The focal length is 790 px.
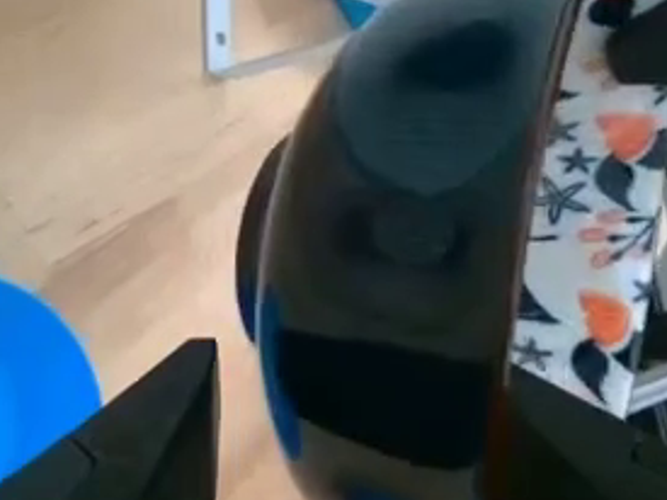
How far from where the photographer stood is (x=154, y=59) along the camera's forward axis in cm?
35.4

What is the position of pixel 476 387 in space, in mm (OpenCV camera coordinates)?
(13, 13, 77)

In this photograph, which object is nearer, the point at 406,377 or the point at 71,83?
the point at 406,377

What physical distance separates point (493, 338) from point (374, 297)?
1.3 centimetres

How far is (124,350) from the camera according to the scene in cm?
33.6

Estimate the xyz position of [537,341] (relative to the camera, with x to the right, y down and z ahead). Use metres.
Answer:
(0.044, 0.020, 0.174)

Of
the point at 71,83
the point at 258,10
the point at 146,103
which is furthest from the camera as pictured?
the point at 258,10

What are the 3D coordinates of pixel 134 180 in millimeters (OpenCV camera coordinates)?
(-89, -31, 344)

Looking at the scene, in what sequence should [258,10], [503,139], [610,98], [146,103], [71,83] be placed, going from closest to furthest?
[503,139] → [610,98] → [71,83] → [146,103] → [258,10]

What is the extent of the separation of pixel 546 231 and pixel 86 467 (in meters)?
0.13

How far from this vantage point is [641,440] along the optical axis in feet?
0.25

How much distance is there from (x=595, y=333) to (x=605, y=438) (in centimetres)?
10.1

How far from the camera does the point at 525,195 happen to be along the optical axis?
0.247 feet

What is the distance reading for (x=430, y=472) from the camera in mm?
83

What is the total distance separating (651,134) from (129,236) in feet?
0.77

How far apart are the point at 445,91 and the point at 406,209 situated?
0.045 feet

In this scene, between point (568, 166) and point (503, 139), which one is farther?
point (568, 166)

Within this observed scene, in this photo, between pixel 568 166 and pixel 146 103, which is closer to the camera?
pixel 568 166

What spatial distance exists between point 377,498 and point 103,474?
35mm

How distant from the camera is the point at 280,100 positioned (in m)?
0.42

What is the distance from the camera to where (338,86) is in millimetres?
97

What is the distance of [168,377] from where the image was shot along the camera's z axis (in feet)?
0.29

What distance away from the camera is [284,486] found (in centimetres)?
40.7
